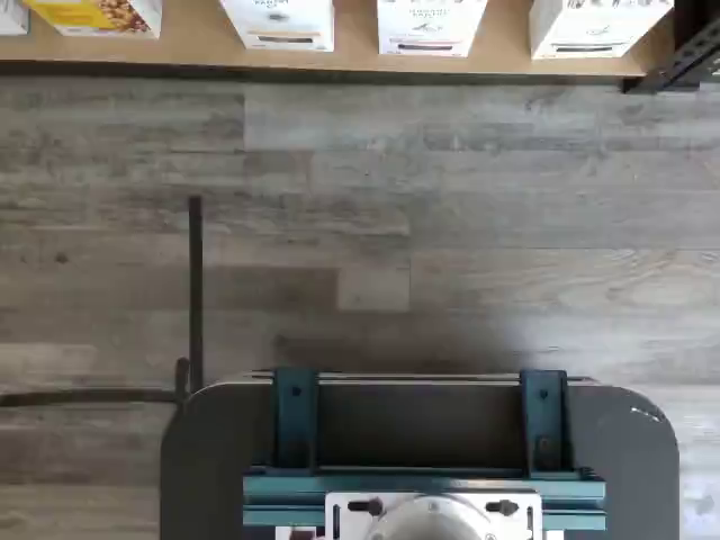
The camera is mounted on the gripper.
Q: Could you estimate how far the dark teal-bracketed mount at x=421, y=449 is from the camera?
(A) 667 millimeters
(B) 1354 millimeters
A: (A)
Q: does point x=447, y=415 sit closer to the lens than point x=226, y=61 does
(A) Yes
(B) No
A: (A)
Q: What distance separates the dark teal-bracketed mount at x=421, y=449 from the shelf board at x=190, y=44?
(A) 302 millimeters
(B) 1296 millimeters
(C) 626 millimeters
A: (C)
